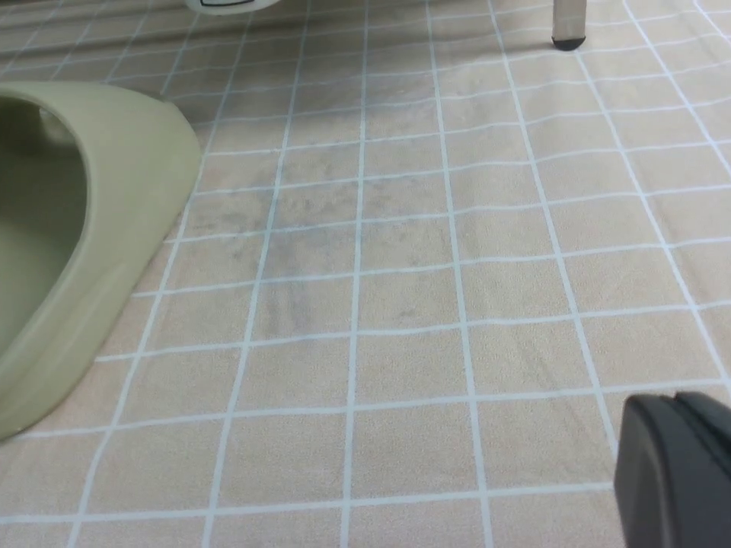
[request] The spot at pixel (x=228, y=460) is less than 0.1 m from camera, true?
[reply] No
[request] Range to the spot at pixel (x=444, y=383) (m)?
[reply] Approximately 0.276 m
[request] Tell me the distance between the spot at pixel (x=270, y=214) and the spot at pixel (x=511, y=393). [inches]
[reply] Approximately 6.9 in
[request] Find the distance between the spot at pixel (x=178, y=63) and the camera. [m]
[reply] Approximately 0.533 m
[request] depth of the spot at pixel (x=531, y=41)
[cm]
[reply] Approximately 47.8 cm
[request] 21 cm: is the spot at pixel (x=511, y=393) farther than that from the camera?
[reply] Yes
